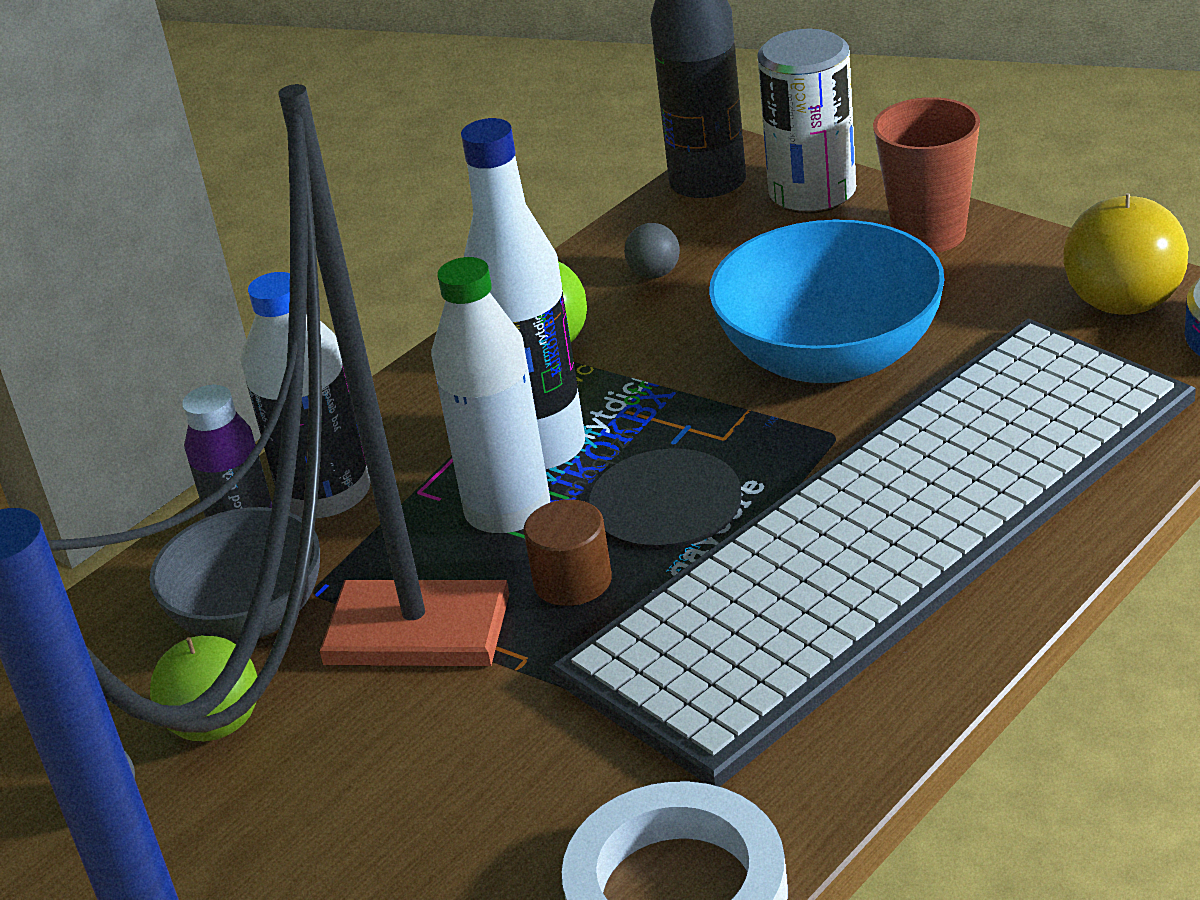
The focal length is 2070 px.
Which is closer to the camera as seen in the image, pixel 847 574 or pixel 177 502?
pixel 847 574

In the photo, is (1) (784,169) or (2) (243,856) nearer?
(2) (243,856)

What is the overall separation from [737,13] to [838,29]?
0.620ft

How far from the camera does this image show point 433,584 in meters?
1.23

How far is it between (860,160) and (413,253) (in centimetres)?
75.8

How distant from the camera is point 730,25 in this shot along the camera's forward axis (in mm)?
1512

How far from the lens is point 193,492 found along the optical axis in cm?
292.9

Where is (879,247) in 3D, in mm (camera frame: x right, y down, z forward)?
(191, -139, 1415)

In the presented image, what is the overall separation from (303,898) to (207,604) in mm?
249

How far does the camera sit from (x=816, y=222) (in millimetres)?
1423

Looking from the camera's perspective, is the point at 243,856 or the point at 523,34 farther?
the point at 523,34

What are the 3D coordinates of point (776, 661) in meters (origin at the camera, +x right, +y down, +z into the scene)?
(0.097, 0.116, 1.140)

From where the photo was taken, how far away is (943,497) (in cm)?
123.4

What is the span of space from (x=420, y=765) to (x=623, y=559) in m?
0.19

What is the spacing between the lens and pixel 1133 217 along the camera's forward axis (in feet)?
4.43

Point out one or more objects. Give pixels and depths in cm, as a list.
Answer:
- cylinder (568, 552): 119.6 cm

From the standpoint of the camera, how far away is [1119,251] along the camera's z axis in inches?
52.85

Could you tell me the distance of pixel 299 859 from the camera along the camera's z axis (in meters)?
1.09
